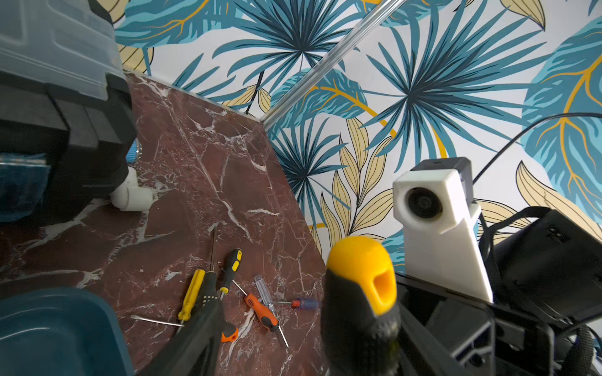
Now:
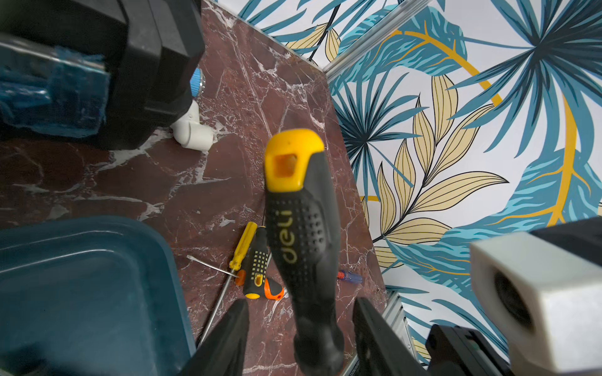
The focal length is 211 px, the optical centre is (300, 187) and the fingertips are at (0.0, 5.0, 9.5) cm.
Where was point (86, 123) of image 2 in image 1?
[21, 207]
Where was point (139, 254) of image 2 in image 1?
[77, 326]
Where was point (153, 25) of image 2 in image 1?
[91, 128]
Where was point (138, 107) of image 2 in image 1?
[76, 187]
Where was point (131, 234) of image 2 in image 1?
[68, 304]
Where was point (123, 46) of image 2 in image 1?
[65, 146]
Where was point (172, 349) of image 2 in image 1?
out of view
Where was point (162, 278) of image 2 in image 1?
[104, 343]
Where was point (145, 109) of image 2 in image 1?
[83, 187]
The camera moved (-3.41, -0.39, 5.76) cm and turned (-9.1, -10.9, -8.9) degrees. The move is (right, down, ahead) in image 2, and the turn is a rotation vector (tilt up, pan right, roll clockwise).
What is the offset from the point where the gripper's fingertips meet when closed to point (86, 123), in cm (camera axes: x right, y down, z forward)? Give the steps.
Same point in image 1: (21, 207)
Lens distortion: small
Without the rotation = (21, 207) rotated by (9.1, 10.9, 8.9) degrees = (110, 140)
Disparity in x = 110 - 86 = 24 px
Pixels from centre = 110 - 300 = -190 px
Depth = (focal length * move right - pixels from centre * move ahead) / disparity = (211 * (-3.41) - (-190) * 5.76) / 24 = (-719.51 - (-1094.4)) / 24 = 374.89 / 24 = 15.6 cm
Right of the camera ~ -15.9 cm
Down from the camera ~ -4.4 cm
From the fingertips = (right, down, depth) - fingertips = (-15.9, -4.4, 15.6) - (0.0, 5.0, 9.5) = (-15.9, -9.4, 6.1) cm
Would closing now pinch that exact spot? no
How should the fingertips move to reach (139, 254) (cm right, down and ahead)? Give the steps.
Same point in image 1: (77, 326)
Lens distortion: small, but non-square pixels can throw off triangulation
Estimated depth ~ 21.5 cm
Right of the camera ~ -16.4 cm
Down from the camera ~ 6.5 cm
From the fingertips = (right, down, depth) - fingertips = (-16.4, 6.5, 21.5) - (0.0, 5.0, 9.5) = (-16.4, 1.5, 12.0) cm
Would closing now pinch that exact spot? no
